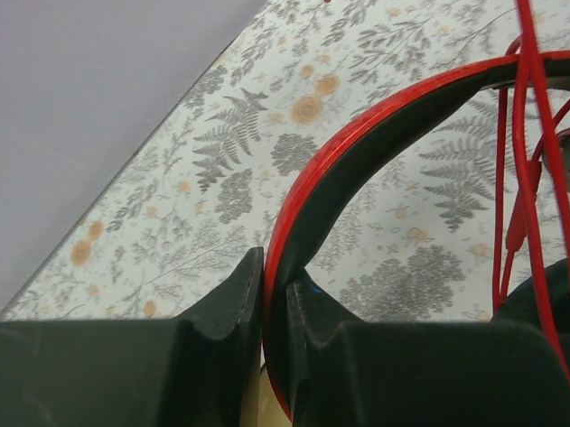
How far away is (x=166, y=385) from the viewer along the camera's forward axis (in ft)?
0.112

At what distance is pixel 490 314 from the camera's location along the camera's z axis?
316 millimetres

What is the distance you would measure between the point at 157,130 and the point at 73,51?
0.485 feet

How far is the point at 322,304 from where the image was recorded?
0.291ft

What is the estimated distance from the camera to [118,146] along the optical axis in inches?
21.05

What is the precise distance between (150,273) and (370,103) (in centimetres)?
35.0

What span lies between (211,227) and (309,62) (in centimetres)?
25.0

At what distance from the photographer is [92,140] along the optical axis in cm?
50.2

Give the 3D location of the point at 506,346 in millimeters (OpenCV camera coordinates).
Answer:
(20, 12, 33)

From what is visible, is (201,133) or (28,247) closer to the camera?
(201,133)

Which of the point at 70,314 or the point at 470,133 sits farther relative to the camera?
the point at 70,314

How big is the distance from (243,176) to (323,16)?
24.4cm

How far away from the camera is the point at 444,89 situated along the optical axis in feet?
0.352

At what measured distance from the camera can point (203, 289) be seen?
1.400ft

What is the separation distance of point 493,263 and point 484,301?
0.036 metres

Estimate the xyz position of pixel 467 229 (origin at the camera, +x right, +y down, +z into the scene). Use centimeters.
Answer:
(17.6, 1.6, 34.3)

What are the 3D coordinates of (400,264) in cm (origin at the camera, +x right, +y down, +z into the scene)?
(11.5, 5.1, 35.5)

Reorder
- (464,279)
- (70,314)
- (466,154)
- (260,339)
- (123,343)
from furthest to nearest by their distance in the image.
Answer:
(70,314)
(466,154)
(464,279)
(260,339)
(123,343)

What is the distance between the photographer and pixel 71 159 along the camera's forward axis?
1.637ft

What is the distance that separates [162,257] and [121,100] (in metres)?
0.232

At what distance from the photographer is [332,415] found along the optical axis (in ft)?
0.155

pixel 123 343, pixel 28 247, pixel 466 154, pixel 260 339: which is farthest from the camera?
pixel 28 247
